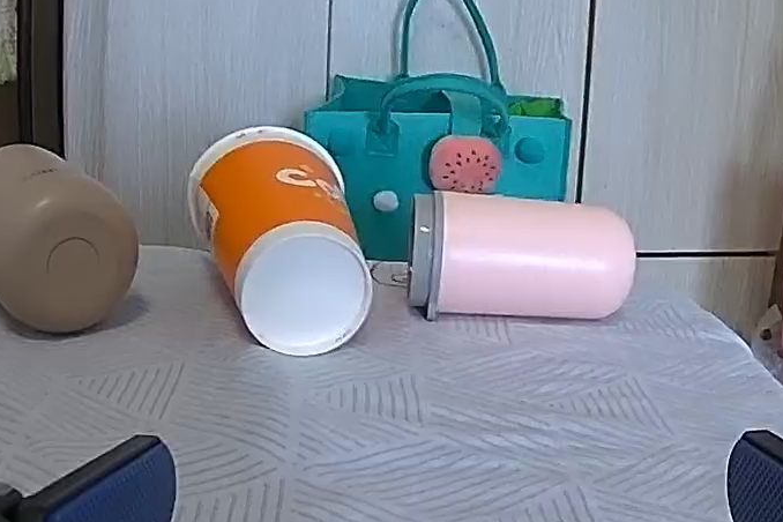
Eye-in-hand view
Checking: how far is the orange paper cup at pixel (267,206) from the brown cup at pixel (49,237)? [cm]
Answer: 10.1
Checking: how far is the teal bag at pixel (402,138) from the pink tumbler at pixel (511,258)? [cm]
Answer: 52.1
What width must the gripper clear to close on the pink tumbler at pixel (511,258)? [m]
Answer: 0.060
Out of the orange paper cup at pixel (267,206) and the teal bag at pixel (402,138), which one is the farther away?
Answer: teal bag
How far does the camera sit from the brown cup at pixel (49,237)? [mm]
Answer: 351
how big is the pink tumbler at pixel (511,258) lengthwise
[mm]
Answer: 113
